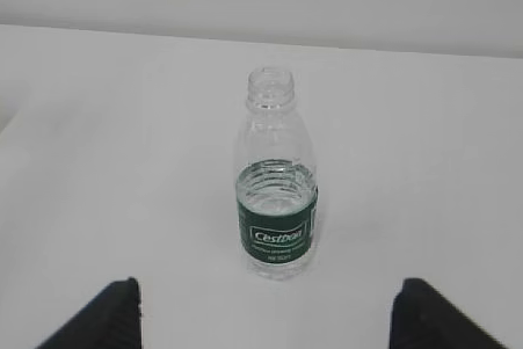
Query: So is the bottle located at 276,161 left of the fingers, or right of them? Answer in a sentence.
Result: In this image, the bottle located at 276,161 sits on the gripper's right.
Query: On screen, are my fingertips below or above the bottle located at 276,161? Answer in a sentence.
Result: In the picture, the fingertips are below the bottle located at 276,161.
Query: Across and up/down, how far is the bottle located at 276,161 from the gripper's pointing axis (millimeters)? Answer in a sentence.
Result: The alignment correction needed for the bottle located at 276,161 in gripper coordinates is 15 millimeters right and 73 millimeters down.
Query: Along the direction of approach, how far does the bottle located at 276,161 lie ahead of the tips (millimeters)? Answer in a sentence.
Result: The approach-axis offset between the TCP and the bottle located at 276,161 is 252 millimeters.
